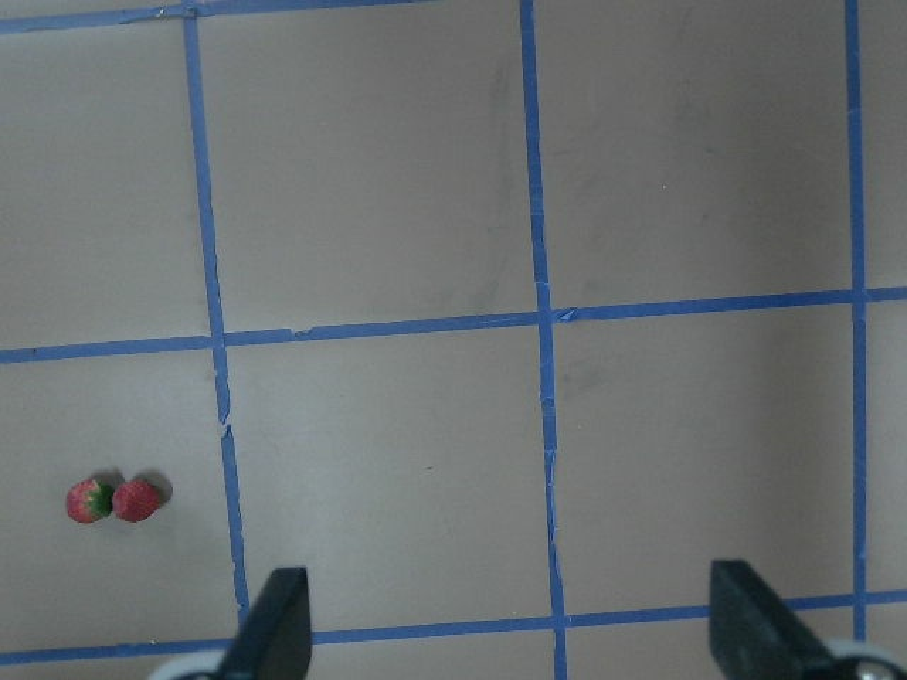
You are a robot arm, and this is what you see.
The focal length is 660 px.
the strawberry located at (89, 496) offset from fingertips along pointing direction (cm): 30.3
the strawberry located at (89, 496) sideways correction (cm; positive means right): -27.9
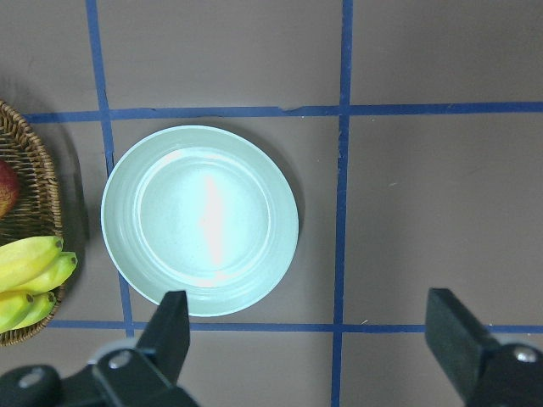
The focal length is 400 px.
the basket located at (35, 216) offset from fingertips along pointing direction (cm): 25.7
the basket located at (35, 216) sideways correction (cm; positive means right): -27.7
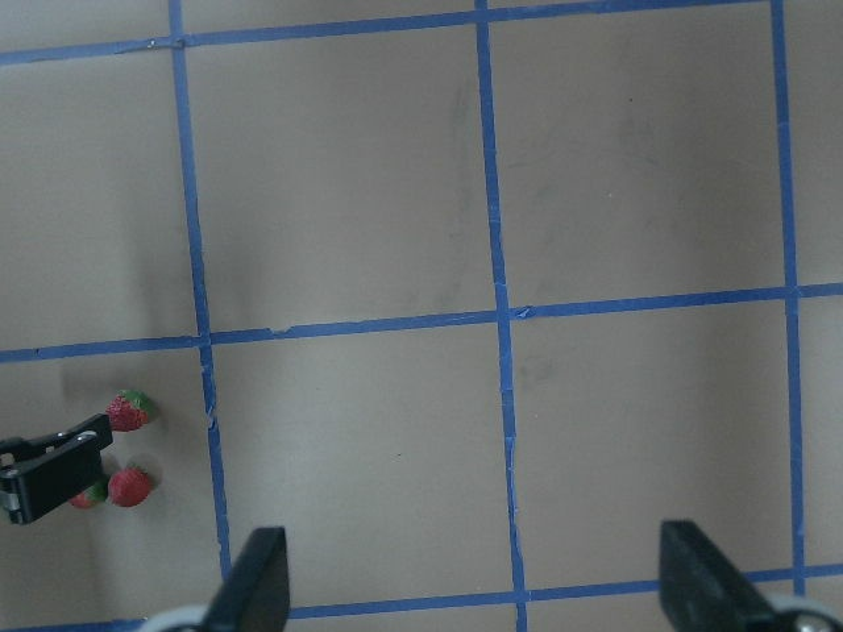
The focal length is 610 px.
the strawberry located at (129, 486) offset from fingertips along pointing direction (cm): 30.8
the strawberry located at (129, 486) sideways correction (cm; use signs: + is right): -24.7
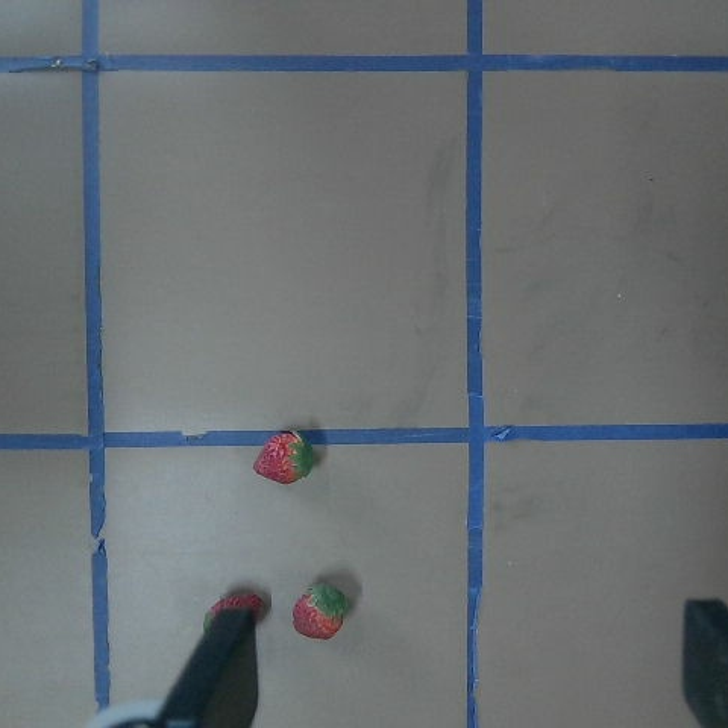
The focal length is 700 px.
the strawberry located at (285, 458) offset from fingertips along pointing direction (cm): 26.7
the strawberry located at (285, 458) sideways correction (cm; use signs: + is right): -9.2
